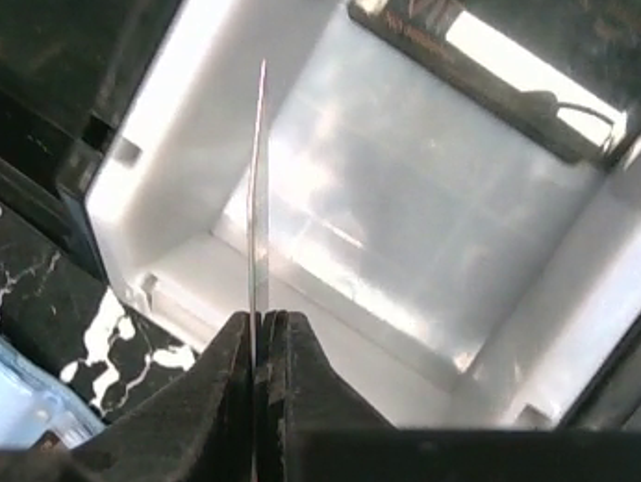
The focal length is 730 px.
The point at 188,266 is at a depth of 0.220 meters.
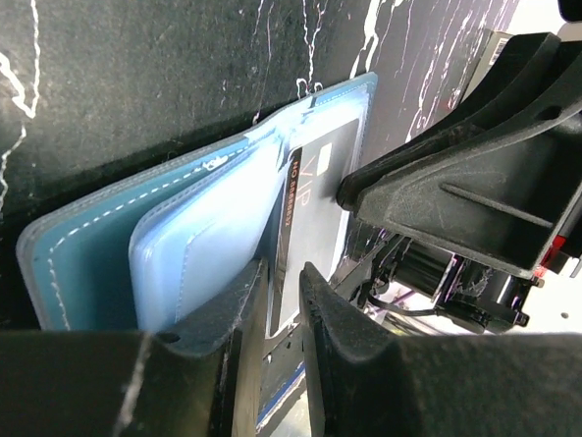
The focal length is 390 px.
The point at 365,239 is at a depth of 0.312 meters.
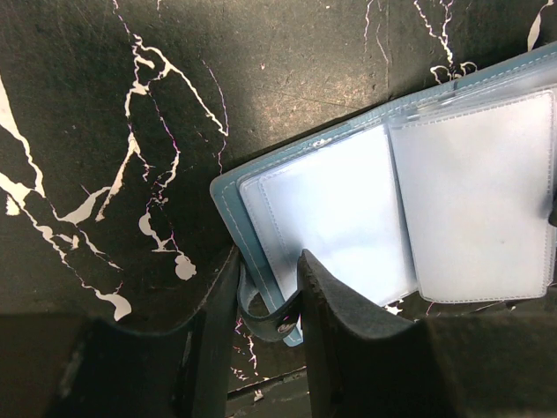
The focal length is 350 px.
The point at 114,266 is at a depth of 0.138 meters.
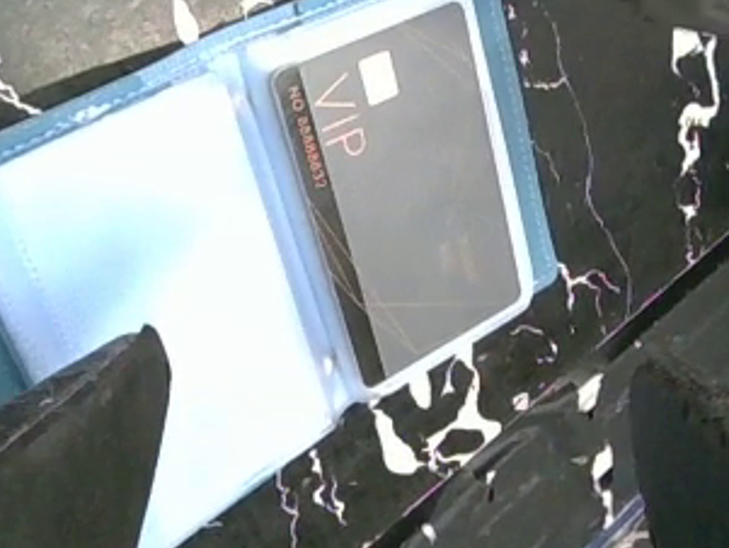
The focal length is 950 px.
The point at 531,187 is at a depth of 0.268 meters.
